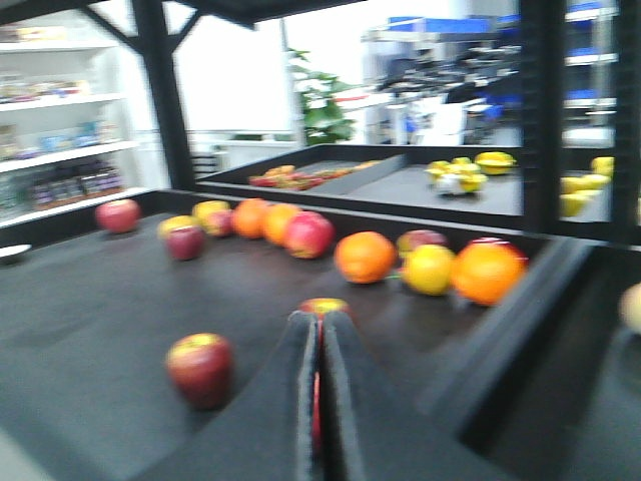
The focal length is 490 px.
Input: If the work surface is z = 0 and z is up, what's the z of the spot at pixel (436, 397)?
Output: around 6.7 cm
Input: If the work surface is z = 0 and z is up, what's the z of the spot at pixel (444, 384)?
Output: around 6.8 cm
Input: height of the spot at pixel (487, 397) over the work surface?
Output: around 6.7 cm
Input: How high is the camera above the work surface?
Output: around 36.3 cm
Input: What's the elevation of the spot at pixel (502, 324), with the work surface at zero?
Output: around 6.5 cm
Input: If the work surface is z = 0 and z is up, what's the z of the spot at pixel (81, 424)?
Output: around 0.0 cm
